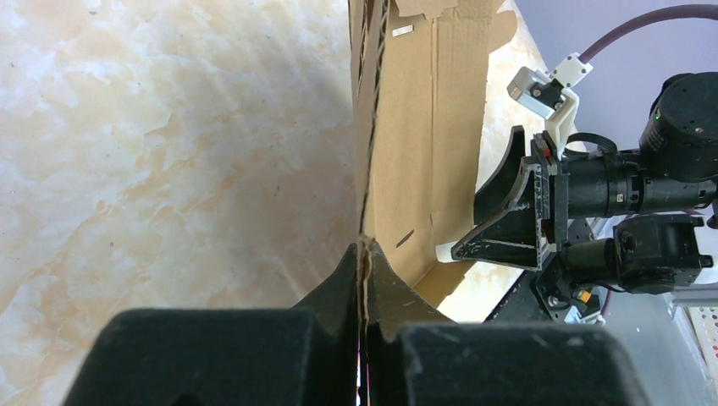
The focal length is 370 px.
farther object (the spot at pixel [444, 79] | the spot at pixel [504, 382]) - the spot at pixel [444, 79]
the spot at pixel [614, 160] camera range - 30.0 cm
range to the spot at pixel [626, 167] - 29.4 cm
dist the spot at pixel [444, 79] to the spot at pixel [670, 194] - 19.9 cm
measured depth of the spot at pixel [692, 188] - 27.7 cm
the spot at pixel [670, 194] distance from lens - 28.3 cm
